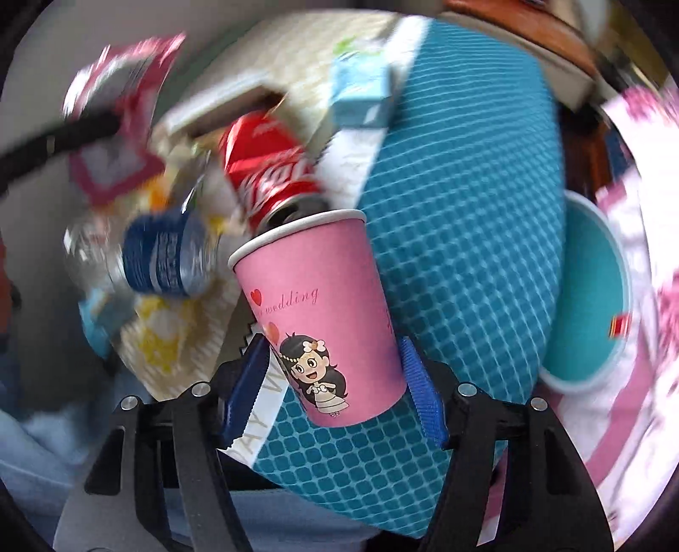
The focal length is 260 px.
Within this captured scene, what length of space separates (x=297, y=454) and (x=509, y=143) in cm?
31.2

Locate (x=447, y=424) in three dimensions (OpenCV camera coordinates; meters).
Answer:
(0.034, 0.045, 0.064)

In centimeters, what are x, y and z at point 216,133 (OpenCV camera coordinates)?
(-10.5, -12.4, 18.9)

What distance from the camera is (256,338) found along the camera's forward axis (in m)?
0.110

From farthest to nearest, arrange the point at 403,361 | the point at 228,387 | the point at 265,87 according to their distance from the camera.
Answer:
the point at 265,87 > the point at 403,361 > the point at 228,387

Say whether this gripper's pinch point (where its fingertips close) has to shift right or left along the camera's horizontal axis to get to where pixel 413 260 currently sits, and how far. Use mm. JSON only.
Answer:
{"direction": "right", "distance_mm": 53}

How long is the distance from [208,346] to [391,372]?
0.146 meters

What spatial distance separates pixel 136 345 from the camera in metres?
0.180

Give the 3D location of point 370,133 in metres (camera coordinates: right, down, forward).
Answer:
(0.031, -0.122, 0.202)

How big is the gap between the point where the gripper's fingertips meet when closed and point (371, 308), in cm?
3.6

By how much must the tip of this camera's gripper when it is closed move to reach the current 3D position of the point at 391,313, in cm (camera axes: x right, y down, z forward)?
(3.6, -1.1, 3.8)

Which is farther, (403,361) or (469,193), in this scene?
(469,193)

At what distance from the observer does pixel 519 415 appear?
2.44 inches

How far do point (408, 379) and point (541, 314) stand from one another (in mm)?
129

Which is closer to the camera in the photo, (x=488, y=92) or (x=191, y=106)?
(x=191, y=106)

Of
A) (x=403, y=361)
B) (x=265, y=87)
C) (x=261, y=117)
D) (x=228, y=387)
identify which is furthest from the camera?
(x=265, y=87)

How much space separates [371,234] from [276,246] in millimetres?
99

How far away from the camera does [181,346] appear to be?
17.9 centimetres

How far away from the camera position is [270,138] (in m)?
0.157

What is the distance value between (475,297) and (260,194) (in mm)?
155

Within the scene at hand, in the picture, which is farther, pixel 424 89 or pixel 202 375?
pixel 424 89

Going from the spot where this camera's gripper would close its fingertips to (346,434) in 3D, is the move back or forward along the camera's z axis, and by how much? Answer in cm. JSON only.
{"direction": "forward", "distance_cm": 2.3}

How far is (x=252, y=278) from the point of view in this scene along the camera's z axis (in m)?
0.102

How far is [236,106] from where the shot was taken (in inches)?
7.66

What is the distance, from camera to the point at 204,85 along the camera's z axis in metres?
0.274

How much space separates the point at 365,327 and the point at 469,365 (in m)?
0.101

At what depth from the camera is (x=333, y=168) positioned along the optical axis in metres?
0.197
